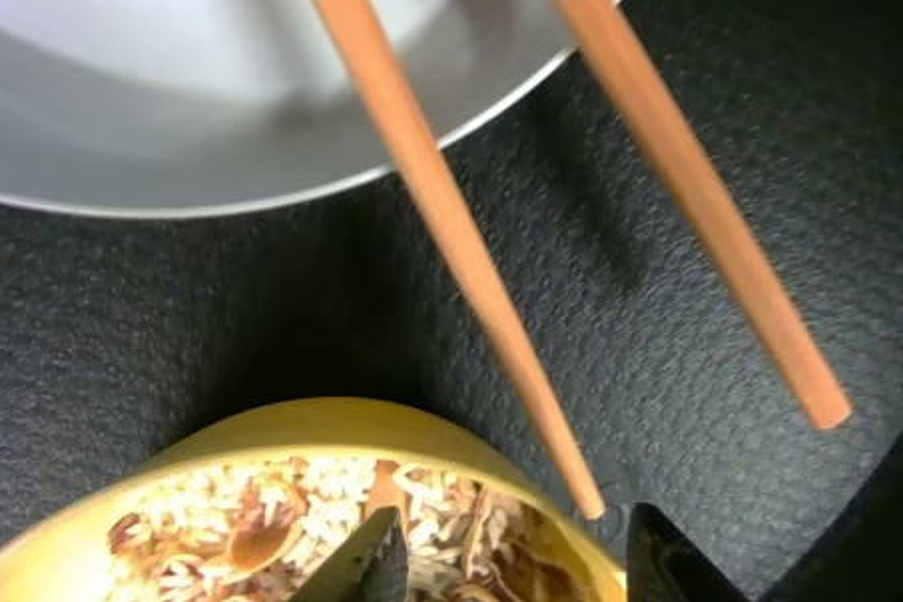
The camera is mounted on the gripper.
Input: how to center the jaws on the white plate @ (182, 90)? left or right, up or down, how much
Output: left: 5.8 cm; up: 5.7 cm
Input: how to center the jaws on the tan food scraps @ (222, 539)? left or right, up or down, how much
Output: left: 5.5 cm; down: 1.9 cm
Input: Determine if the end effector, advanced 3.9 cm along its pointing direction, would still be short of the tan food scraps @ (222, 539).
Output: no
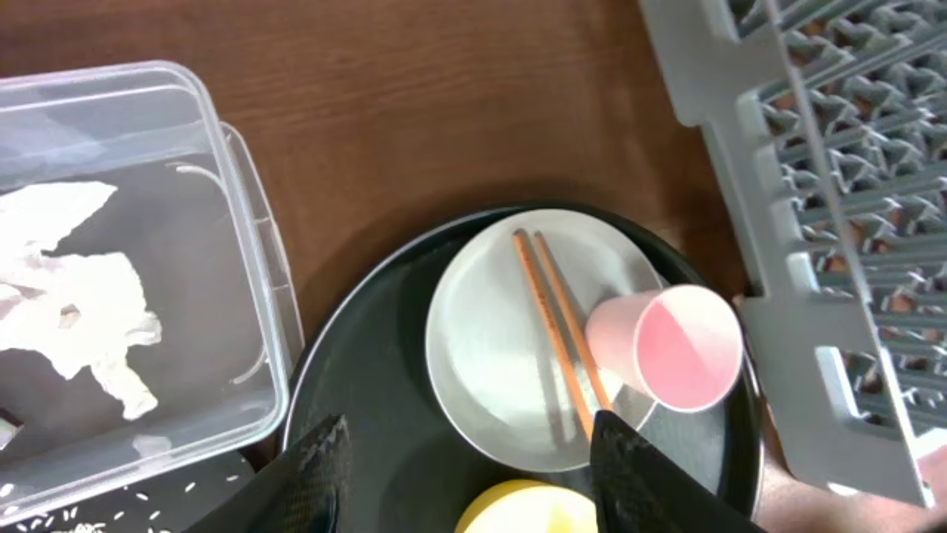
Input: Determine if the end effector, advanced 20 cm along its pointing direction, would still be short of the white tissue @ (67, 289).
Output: no
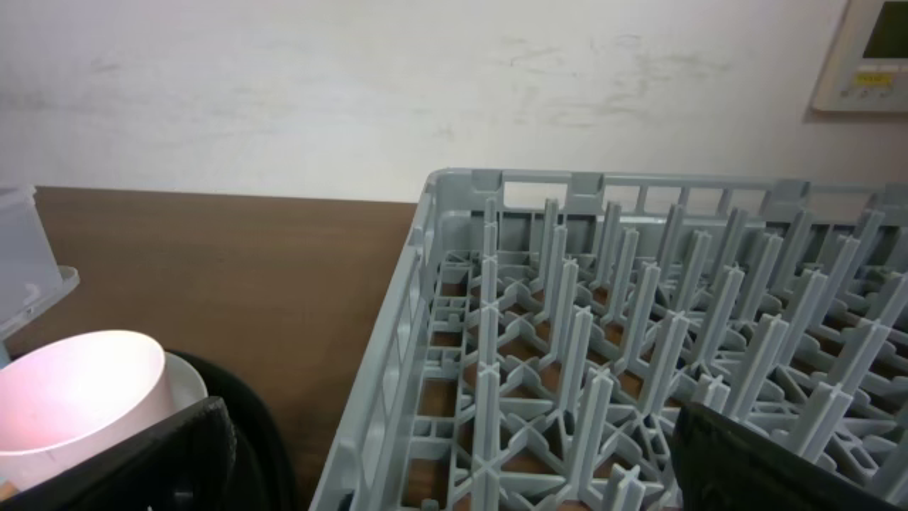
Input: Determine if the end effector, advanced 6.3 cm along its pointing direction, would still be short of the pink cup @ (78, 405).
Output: yes
